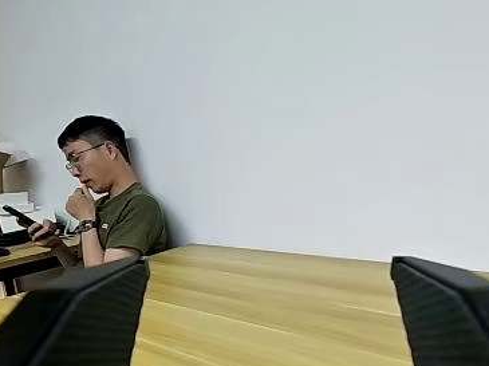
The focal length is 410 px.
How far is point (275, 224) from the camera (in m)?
1.023
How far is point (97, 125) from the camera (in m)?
1.205
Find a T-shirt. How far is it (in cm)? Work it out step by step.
Pixel: (130, 217)
Edge pixels: (98, 233), (162, 212)
Span in pixels = √((162 - 98)² + (233 - 212)²) = 67 px
Physical span ≈ 20.2 cm
Distance from the camera = focal length × physical span / span in pixels = 410 × 20.2 / 67 = 123.6 cm
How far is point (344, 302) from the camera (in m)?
0.675
